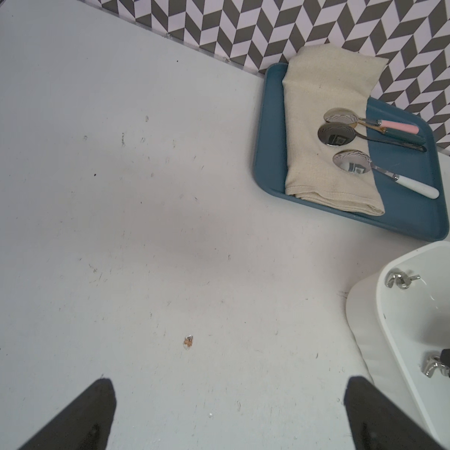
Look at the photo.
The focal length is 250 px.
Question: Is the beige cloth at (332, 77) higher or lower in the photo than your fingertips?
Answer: In the photo, the beige cloth at (332, 77) appears higher than the fingertips.

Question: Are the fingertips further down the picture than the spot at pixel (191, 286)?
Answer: Yes.

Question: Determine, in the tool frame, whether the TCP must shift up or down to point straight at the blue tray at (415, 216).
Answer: To aim directly at the blue tray at (415, 216), the end effector must shift, in its own frame, down.

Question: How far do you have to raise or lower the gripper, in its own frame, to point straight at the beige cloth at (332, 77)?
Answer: For the arm to point straight at the beige cloth at (332, 77), its up/down shift in the gripper's own frame is 11.3 centimetres up.

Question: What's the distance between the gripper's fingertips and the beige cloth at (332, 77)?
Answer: The fingertips are 44.2 centimetres from the beige cloth at (332, 77).

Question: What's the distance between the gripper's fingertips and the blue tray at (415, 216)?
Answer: The fingertips are 43.3 centimetres from the blue tray at (415, 216).

